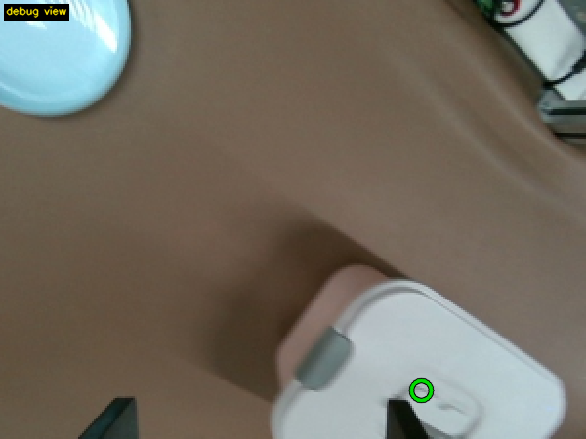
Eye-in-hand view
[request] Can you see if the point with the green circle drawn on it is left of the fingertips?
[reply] no
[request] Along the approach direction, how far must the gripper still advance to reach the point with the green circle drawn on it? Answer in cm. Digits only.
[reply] 28.8
